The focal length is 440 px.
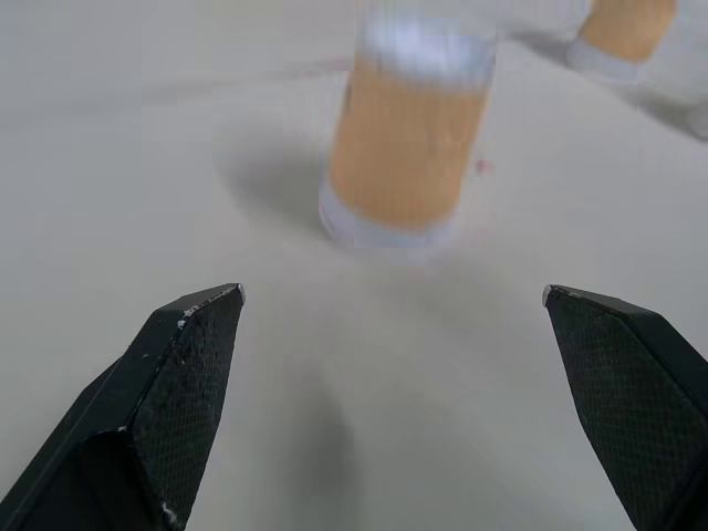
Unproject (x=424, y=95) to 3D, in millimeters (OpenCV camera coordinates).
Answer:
(25, -60, 156)

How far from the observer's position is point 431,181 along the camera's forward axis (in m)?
0.182

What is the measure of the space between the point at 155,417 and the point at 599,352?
76 millimetres

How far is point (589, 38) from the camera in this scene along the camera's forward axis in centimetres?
35.4

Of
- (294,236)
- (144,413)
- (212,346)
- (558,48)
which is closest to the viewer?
(144,413)

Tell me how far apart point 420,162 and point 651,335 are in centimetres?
11.8

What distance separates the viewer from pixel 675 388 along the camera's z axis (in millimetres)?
61

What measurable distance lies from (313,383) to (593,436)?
3.49 inches

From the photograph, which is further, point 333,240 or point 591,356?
point 333,240

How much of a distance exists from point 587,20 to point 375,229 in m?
0.310

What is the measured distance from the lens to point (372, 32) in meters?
0.165

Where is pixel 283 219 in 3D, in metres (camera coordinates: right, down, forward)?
(-0.033, -0.021, 0.205)

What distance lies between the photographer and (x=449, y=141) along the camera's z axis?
172 mm

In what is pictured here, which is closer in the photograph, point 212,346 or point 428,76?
point 212,346

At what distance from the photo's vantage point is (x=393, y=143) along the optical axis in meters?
0.167

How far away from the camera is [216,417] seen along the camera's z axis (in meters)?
0.083

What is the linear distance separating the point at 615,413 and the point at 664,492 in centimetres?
1.4

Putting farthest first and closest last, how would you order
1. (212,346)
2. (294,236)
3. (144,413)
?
(294,236), (212,346), (144,413)

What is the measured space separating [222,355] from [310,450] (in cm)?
6.0

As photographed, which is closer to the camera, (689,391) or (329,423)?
(689,391)

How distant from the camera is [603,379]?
7.9 centimetres

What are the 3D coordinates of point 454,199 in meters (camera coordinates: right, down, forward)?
(0.045, -0.030, 0.200)

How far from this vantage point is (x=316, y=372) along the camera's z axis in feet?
0.498
